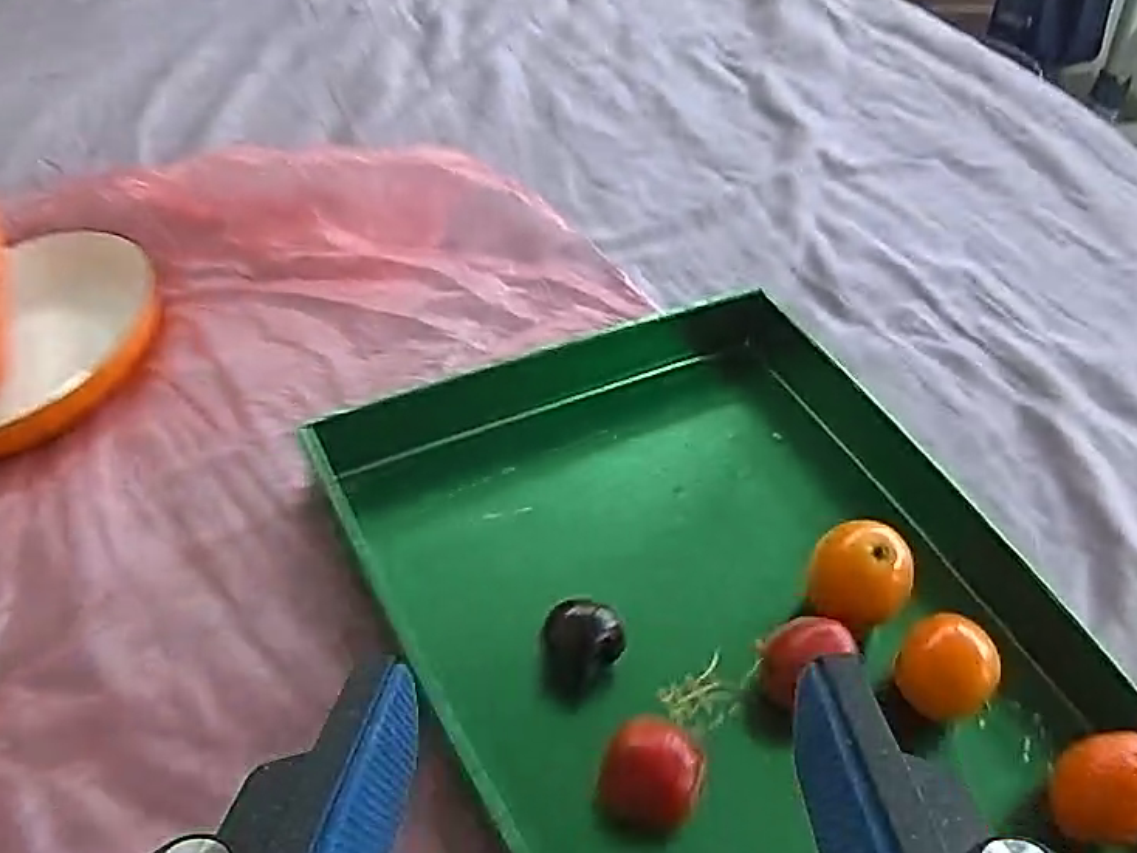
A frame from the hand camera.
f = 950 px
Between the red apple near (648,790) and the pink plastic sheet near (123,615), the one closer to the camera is the red apple.
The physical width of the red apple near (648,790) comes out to 1.2 inches.
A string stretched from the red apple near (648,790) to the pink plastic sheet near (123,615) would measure 8.0 inches.
